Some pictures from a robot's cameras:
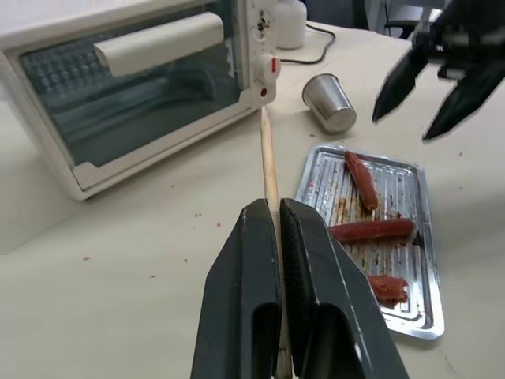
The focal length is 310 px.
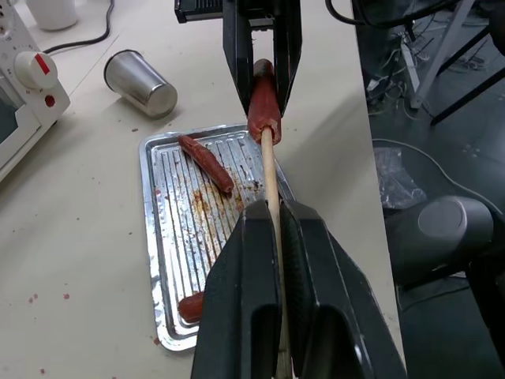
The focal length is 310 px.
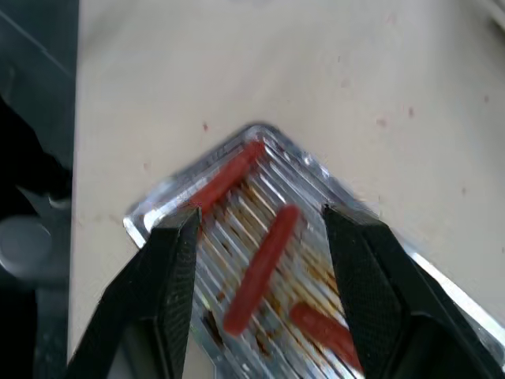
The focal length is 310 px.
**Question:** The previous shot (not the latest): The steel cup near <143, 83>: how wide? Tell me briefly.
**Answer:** Probably around 5 cm.

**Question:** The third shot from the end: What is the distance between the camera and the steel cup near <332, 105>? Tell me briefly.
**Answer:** Around 43 cm.

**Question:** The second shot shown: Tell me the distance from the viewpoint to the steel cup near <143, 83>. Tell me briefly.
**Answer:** 36 cm or so.

